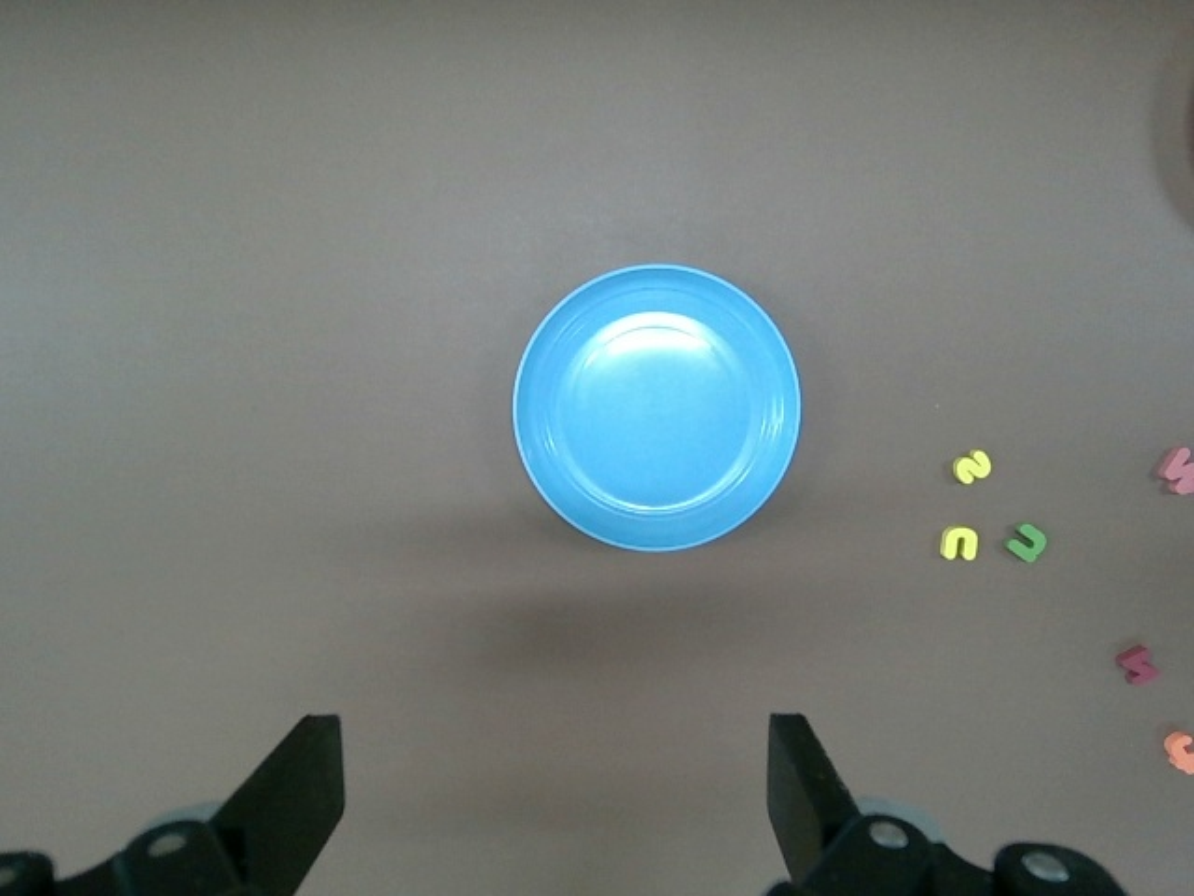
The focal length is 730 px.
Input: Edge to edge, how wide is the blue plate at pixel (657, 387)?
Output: 196 mm
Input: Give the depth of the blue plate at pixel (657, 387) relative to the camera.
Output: 511 mm
